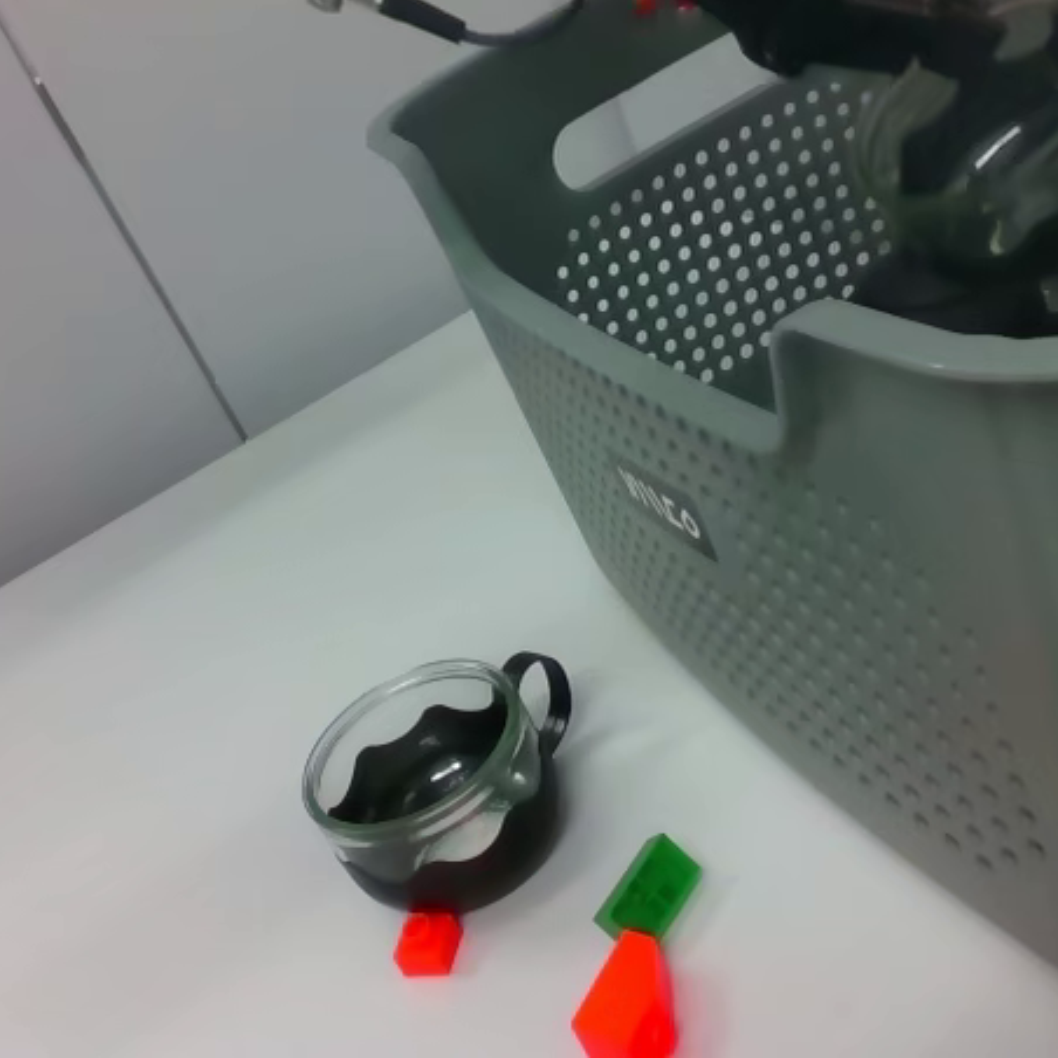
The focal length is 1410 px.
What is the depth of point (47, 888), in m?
0.536
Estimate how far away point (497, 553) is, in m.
0.603
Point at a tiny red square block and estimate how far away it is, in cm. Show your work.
Location: (429, 939)
Endpoints: (428, 911), (428, 974)
Span in pixels = 974 - 911 = 63 px
Physical span ≈ 1.9 cm
Distance = focal length * physical span / span in pixels = 1410 * 1.9 / 63 = 42.5 cm
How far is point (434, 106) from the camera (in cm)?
49.5
